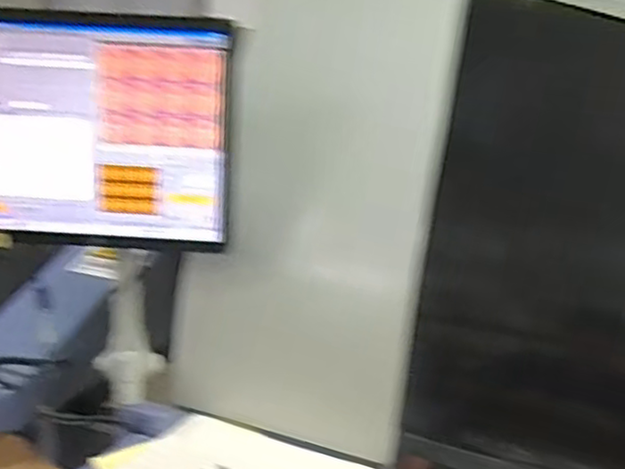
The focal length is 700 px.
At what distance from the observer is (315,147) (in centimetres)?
101.0

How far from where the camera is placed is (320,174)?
1.017 metres

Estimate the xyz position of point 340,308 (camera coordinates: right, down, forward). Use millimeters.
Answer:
(38, 112, 1032)

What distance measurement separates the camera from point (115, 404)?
107.0cm

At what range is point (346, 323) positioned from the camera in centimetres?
103.1

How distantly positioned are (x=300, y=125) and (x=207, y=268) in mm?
244

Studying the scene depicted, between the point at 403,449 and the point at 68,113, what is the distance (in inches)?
26.71

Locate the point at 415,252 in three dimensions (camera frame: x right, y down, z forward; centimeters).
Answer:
(14.4, 3.2, 102.8)

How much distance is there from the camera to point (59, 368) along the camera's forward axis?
151.6cm

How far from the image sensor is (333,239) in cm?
103.0

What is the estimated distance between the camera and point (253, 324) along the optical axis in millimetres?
1019

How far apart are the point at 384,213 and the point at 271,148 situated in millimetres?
186

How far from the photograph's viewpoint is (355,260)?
1033mm

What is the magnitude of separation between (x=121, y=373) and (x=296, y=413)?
0.935 ft

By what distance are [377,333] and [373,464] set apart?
0.194 m

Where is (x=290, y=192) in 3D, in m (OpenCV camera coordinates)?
(-0.034, -0.054, 1.012)

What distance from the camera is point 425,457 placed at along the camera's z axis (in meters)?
1.018

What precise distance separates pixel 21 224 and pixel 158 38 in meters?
0.325
